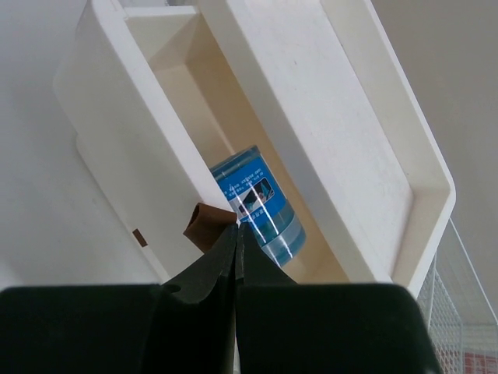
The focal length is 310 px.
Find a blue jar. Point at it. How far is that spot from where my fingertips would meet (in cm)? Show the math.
Where the fingertips would meet: at (239, 229), depth: about 14.9 cm
Blue jar: at (244, 178), depth: about 17.9 cm
Forward = object depth - fingertip depth = 17.9 - 14.9 = 3.0 cm
Right of the fingertips: about 0.2 cm
Down from the fingertips: about -2.5 cm
Total distance = sqrt(forward^2 + right^2 + down^2) = sqrt(3.0^2 + 0.2^2 + (-2.5)^2) = 3.9 cm
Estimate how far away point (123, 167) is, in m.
0.182
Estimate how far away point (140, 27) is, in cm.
16.5
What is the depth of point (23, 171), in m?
0.298
